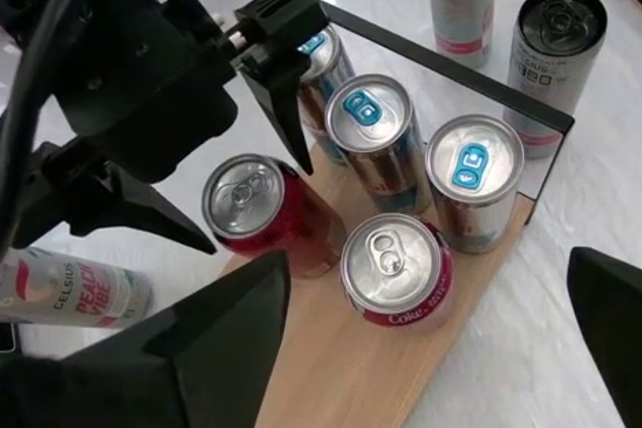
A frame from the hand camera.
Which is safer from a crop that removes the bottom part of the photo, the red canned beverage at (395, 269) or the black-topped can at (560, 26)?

the black-topped can

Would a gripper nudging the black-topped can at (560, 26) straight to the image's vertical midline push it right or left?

left

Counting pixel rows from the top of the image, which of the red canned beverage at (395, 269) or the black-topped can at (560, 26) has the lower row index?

the black-topped can

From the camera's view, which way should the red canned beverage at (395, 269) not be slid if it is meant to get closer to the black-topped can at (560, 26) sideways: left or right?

left

